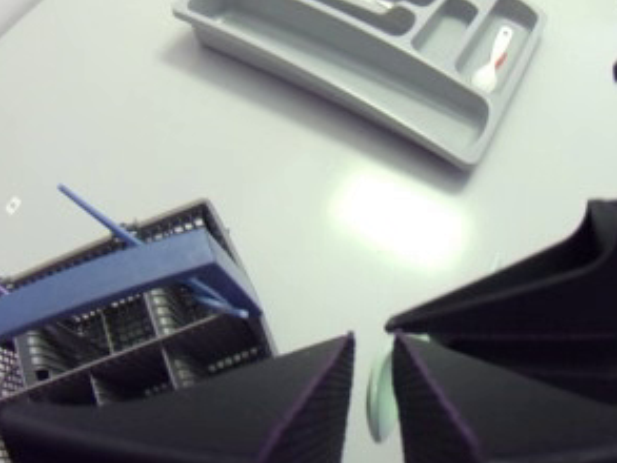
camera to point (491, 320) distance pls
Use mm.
I'd say 124 mm.
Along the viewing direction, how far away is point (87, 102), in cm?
48.3 cm.
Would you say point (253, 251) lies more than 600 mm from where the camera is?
no
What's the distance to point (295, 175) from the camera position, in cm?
Depth: 43.9 cm.
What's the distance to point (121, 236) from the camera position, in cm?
I'd estimate 27.8 cm.
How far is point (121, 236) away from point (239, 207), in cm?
Roughly 15.9 cm.
